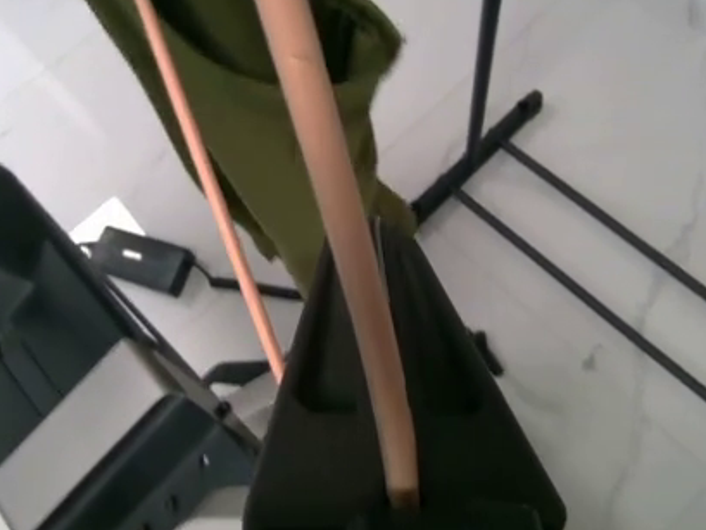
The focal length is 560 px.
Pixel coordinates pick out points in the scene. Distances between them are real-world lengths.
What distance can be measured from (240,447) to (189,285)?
81.6cm

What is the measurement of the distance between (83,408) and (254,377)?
2.287 ft

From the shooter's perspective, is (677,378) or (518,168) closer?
(677,378)

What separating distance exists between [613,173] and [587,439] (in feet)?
1.67

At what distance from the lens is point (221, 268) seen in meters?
1.12

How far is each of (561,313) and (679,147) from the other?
41.7 centimetres

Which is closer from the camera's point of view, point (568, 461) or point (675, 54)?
point (568, 461)

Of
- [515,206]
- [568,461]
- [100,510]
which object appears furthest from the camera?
[515,206]

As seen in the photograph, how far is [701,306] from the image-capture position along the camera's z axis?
1.02 m

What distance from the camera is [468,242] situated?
3.608 feet

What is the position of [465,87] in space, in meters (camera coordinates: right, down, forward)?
(0.239, -0.384, 1.221)

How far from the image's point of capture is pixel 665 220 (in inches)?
42.50

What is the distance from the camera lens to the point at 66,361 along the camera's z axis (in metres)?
0.37

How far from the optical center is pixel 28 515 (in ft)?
1.13

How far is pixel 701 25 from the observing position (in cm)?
119.6

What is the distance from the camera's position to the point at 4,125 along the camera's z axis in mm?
1295

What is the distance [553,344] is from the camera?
3.352 feet

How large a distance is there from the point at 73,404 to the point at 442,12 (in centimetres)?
121.2

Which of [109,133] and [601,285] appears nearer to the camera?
[601,285]

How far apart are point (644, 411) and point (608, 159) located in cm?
48.2

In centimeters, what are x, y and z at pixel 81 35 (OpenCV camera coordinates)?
(-68.0, -57.5, 134.5)

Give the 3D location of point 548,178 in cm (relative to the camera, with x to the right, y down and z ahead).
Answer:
(37.8, -16.9, 111.9)

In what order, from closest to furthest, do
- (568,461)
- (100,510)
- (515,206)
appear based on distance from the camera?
(100,510)
(568,461)
(515,206)
